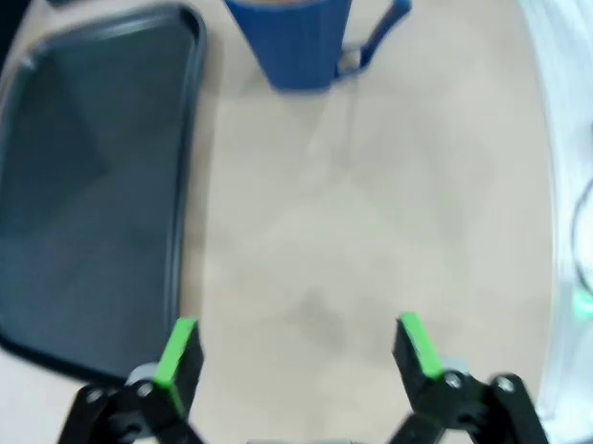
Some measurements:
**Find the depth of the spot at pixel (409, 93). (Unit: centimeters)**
24.7 centimeters

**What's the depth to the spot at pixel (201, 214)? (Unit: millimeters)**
252 millimeters

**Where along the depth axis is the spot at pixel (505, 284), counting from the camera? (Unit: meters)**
0.224 meters

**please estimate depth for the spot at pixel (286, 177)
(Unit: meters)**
0.249 meters

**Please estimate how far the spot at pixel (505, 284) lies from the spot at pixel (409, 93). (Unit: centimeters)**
16.3 centimeters

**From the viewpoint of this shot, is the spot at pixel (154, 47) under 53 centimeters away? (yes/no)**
yes

